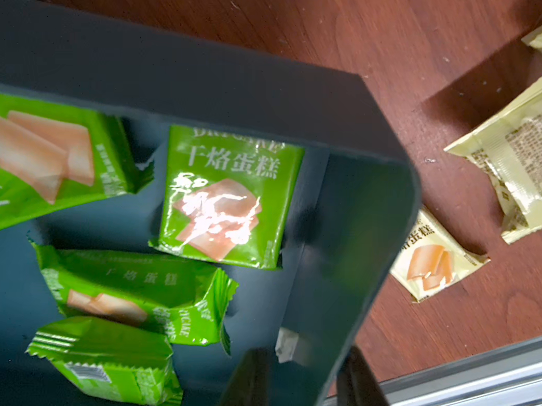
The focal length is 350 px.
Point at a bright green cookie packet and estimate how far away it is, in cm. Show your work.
Location: (164, 294)
Opposite edges: (44, 277), (225, 308)
Span in the image = √((225 - 44)² + (308 - 277)²) = 184 px
Physical span ≈ 7.6 cm
Depth = focal length · physical span / span in the image = 350 · 7.6 / 184 = 14.5 cm
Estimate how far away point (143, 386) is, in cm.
16.7
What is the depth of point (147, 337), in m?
0.155
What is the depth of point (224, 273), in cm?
15.6
